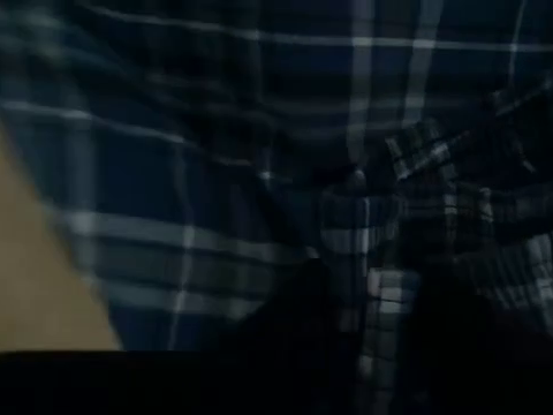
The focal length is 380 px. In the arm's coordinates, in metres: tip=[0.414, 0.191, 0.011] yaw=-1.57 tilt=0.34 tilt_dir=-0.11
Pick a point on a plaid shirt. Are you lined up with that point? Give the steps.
Plaid shirt: at (381, 277)
Going straight down, the gripper lands at: (368, 273)
Offset right in the picture ≈ 0.003 m
Offset up in the picture ≈ 0.000 m
Picture right, in the arm's axes = (cos(yaw), sin(yaw)) = (cos(-1.57), sin(-1.57)) = (0.001, -1.000)
Picture up, in the arm's axes = (-sin(yaw), cos(yaw)) = (1.000, 0.001)
Move = offset right · picture right + offset up · picture up = 0.003 · (0.001, -1.000) + 0.000 · (1.000, 0.001) = (0.000, -0.003) m
New position = tip + move = (0.414, 0.191) + (0.000, -0.003) = (0.414, 0.188) m
Distance to move = √(0.000² + (-0.003)²) = 0.003 m
Lined up (within 0.02 m)? 0.003 < 0.02, so yes
